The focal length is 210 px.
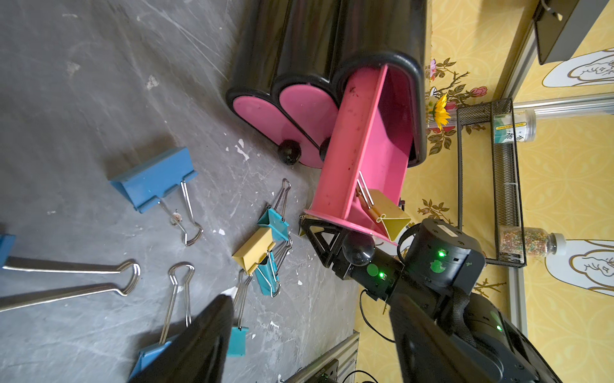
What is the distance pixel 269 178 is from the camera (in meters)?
0.29

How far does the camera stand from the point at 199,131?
0.20m

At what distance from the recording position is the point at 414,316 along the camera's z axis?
0.08 m

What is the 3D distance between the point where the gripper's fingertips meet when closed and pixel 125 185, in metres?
0.14

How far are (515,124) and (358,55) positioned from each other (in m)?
0.70

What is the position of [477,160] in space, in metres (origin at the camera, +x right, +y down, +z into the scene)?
(0.561, -0.080, 0.709)

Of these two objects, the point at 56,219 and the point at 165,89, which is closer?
the point at 56,219

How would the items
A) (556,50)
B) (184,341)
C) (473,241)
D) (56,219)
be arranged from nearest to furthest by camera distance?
(184,341) < (56,219) < (473,241) < (556,50)

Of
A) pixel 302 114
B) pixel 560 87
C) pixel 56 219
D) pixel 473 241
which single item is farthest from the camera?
pixel 560 87

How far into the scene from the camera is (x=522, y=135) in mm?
589

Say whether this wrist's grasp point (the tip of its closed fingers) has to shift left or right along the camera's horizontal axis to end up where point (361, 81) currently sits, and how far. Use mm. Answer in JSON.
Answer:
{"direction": "right", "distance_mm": 37}

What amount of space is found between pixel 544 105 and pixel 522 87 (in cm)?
9.7

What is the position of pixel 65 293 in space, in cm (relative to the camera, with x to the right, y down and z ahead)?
(-14.7, 6.1, 12.9)

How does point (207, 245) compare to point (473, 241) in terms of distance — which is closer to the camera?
point (207, 245)

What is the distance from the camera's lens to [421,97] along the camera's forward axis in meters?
0.16

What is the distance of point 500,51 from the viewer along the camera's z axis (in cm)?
55.3

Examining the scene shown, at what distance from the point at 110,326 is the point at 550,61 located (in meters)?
0.70

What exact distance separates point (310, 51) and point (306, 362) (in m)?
0.47

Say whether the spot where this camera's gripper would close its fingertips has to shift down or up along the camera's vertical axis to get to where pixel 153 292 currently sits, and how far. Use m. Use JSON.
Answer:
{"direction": "down", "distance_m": 0.030}

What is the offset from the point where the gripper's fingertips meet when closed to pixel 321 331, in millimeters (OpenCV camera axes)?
(28, 240, 360)

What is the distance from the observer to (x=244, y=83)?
196 millimetres

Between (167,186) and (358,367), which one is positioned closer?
(167,186)

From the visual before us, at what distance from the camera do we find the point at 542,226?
1.943 ft

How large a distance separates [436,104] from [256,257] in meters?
0.50

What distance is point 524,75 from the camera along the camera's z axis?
56.5cm

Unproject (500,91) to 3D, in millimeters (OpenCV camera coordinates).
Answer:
(590, -271, 656)

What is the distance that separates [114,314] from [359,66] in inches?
9.31
